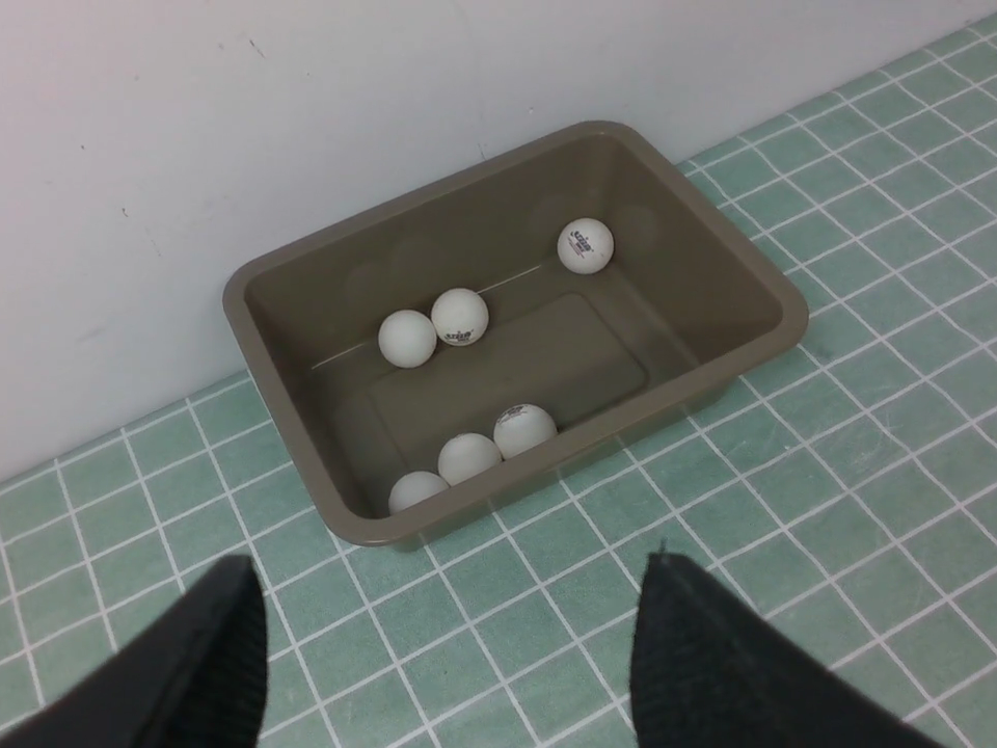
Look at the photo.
Does the box located at (692,270) fit in 70 centimeters of space side to side? Answer in JSON.

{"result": true}

